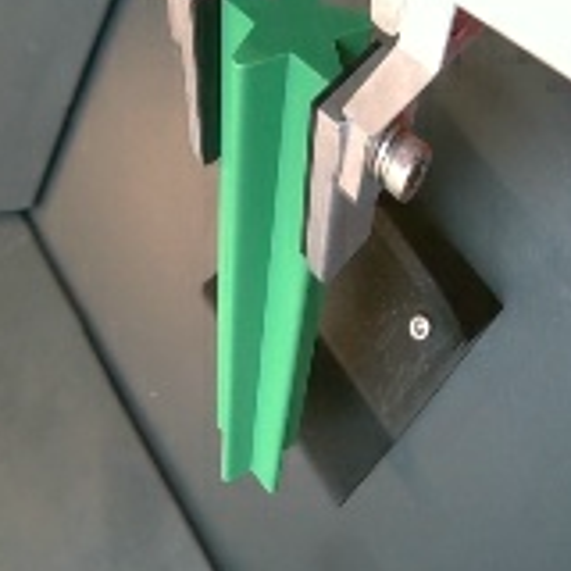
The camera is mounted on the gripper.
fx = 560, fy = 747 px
How far is point 119,315 from point 458,465? In cm, please. Leave out the unit. -> 24.9
what is distance of point 458,465 to the camera
In cm, please. Leave out the unit. -> 29.3
Estimate the camera's range to point 55,290. In cm, please. Leave out the unit. -> 43.3
Work out how far point 162,258 is from the camera's viewpoint. In cm, please. Leave out the unit. -> 38.4
Who is nearer to the camera, point 62,494 or point 394,140? -> point 394,140
how far away is point 119,315 from the camera in this shot
In cm, please. Leave out the unit. -> 41.0
